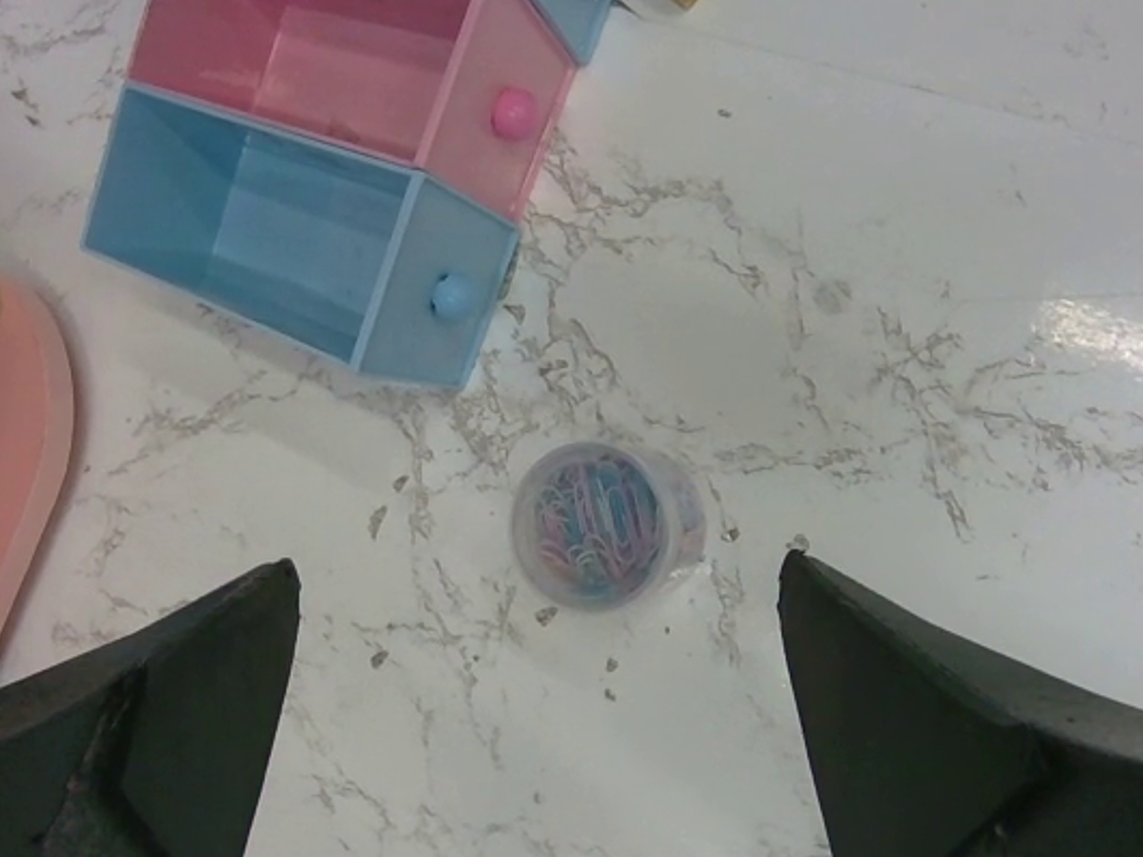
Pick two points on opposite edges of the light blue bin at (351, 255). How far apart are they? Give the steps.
Actual span ≈ 18.3 cm
Edge pixels: (103, 175), (493, 305)
Span in the image = sqrt((493 - 103)^2 + (305 - 175)^2) = 411 px
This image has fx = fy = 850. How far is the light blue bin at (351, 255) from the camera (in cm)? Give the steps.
Depth = focal length * actual span / span in the image = 850 * 18.3 / 411 = 37.8 cm
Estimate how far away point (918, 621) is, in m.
0.110
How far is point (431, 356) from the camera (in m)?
0.338
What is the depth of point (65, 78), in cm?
48.4
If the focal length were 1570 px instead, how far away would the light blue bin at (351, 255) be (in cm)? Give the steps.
Depth = focal length * actual span / span in the image = 1570 * 18.3 / 411 = 69.9 cm
